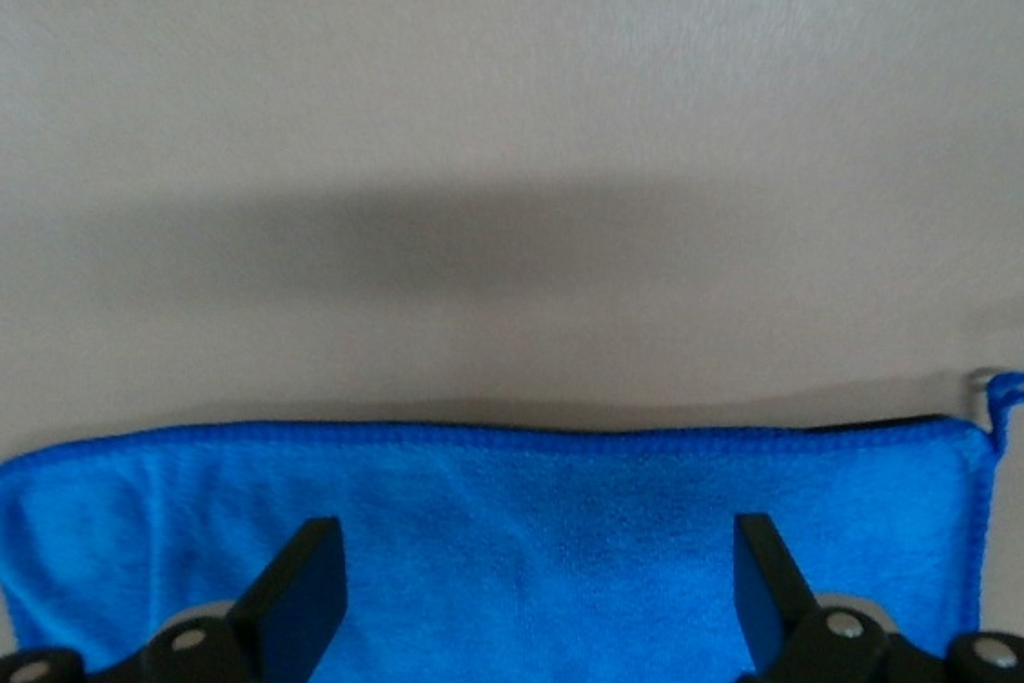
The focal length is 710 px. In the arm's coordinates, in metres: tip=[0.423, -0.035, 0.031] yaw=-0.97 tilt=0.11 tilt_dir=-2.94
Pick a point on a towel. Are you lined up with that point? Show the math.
Towel: at (534, 569)
Spot straight below the gripper: (550, 464)
Error right in the picture: about -0.005 m
Error up in the picture: about -0.034 m
Picture right, in the arm's axes = (cos(yaw), sin(yaw)) = (cos(-0.97), sin(-0.97)) = (0.565, -0.825)
Picture up, in the arm's axes = (-sin(yaw), cos(yaw)) = (0.825, 0.565)
Move = error right * picture right + error up * picture up = -0.005 * (0.565, -0.825) + (-0.034) * (0.825, 0.565) = (-0.031, -0.015) m
New position = tip + move = (0.423, -0.035) + (-0.031, -0.015) = (0.392, -0.050) m
Distance to move = sqrt((-0.031)^2 + (-0.015)^2) = 0.034 m
Lined up (within 0.02 m)? 0.034 >= 0.02, so no
